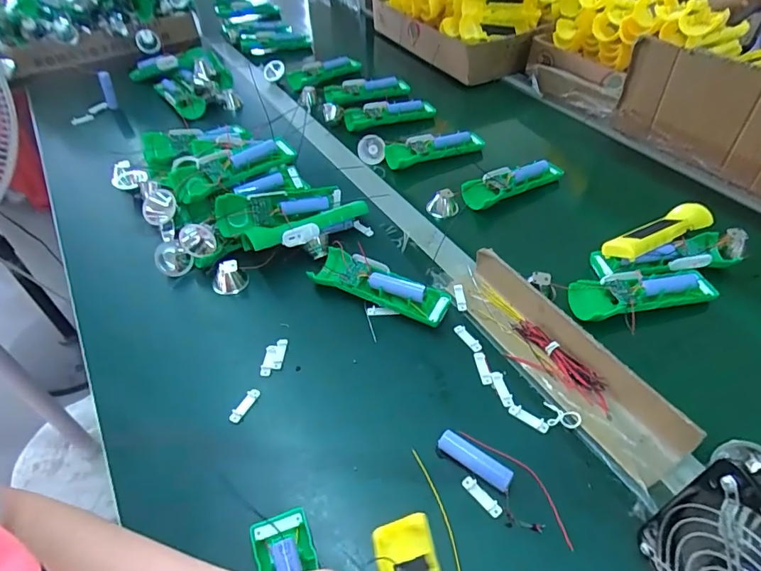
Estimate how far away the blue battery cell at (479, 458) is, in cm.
40.3
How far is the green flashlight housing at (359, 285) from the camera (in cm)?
53.9
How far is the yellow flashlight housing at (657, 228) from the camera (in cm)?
58.9
